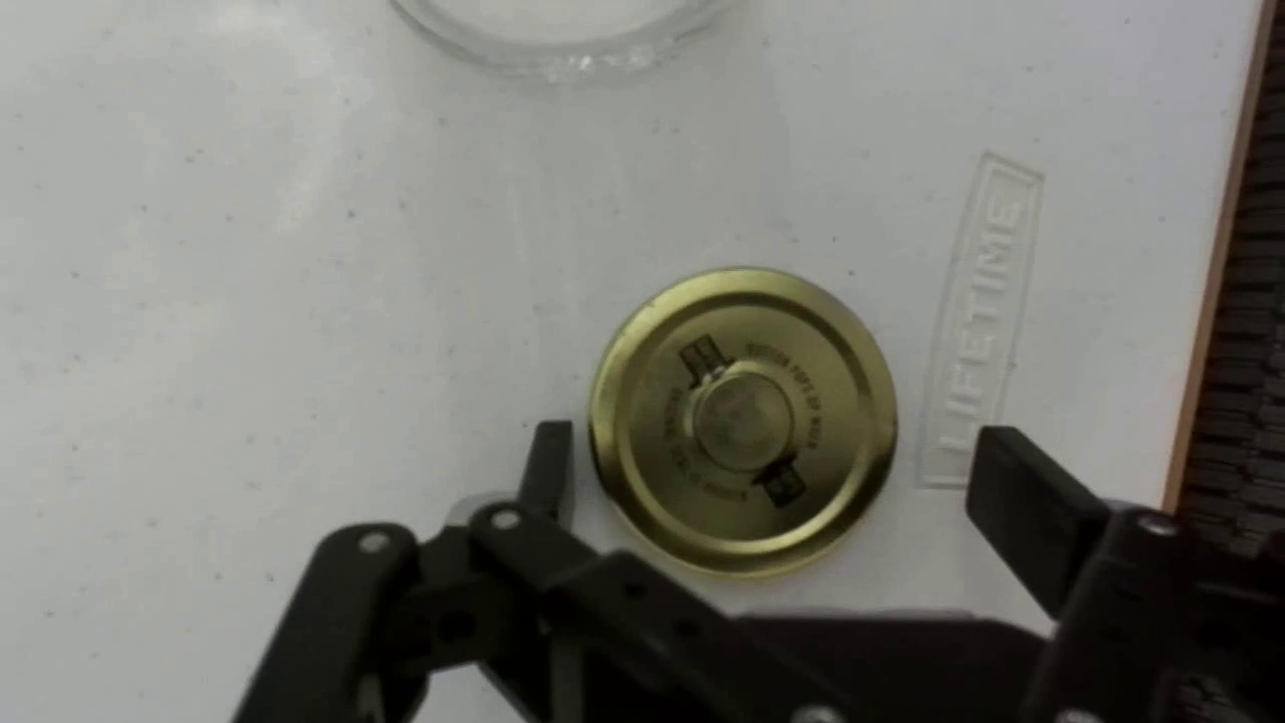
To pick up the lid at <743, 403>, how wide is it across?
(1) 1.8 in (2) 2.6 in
(2) 2.6 in
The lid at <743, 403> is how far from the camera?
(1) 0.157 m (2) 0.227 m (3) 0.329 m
(1) 0.157 m
